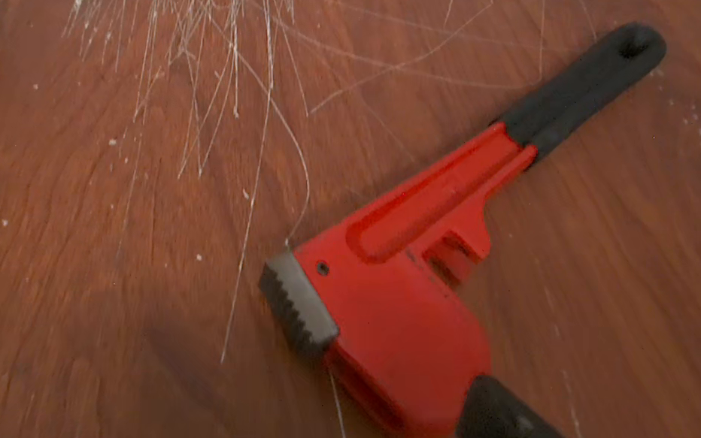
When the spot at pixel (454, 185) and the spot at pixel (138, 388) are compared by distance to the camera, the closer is the spot at pixel (138, 388).
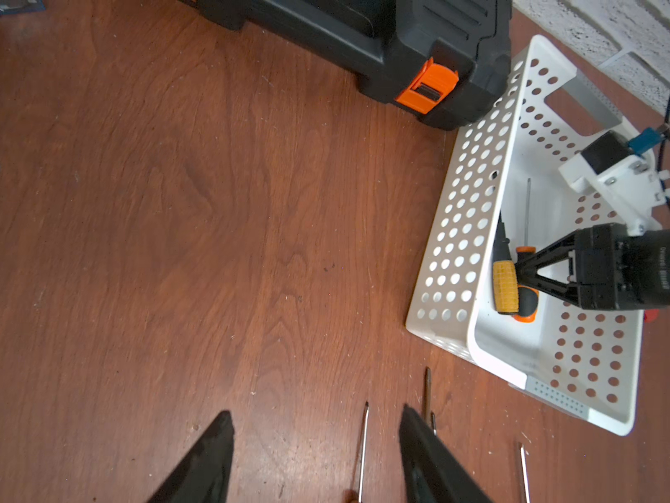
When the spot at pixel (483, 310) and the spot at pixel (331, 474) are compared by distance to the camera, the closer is the spot at pixel (331, 474).
